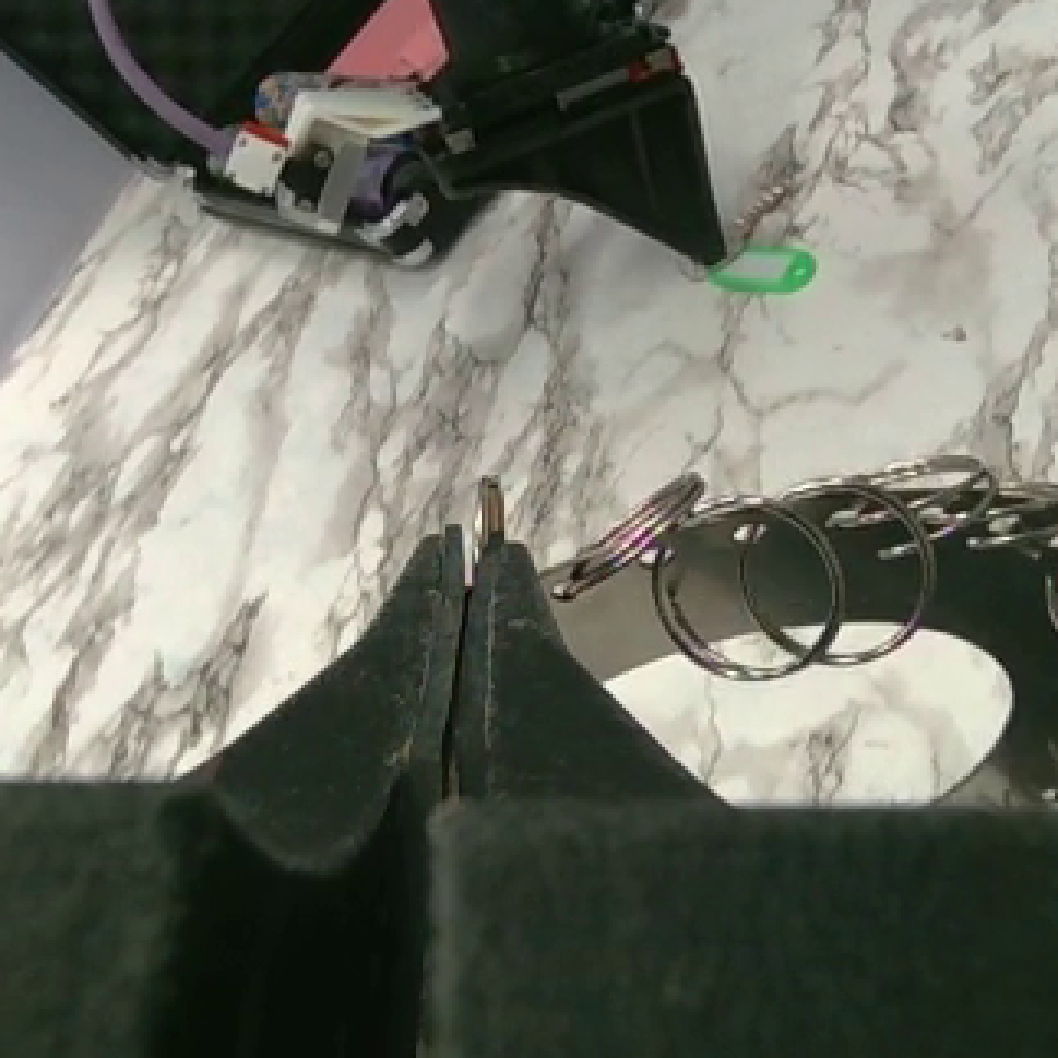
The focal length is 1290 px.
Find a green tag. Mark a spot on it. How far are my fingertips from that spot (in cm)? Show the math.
Where the fingertips would meet: at (477, 574), depth ≈ 14.9 cm
Green tag: at (768, 266), depth ≈ 51.9 cm
Ahead = object depth - fingertip depth = 51.9 - 14.9 = 37.0 cm
Right of the fingertips ≈ 10.1 cm
Down from the fingertips ≈ -7.7 cm
Straight-line distance = √(ahead² + right² + down²) = √(37.0² + 10.1² + (-7.7)²) = 39.1 cm
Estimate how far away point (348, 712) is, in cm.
9.4
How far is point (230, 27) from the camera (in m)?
0.779
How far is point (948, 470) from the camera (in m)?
0.420
